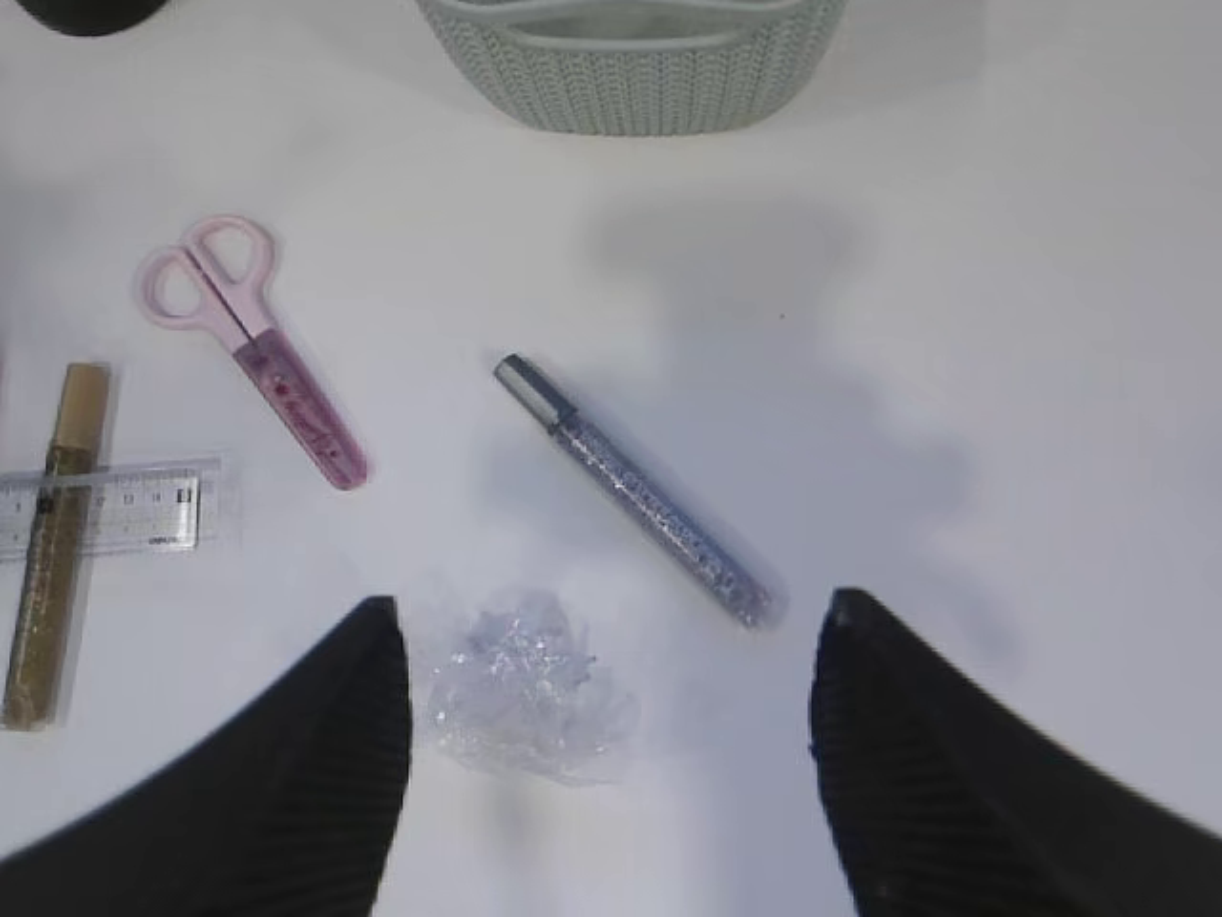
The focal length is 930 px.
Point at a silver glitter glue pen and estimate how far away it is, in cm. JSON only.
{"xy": [640, 490], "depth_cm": 32.1}
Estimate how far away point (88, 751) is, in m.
0.326
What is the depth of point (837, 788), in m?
0.110
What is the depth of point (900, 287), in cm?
34.5
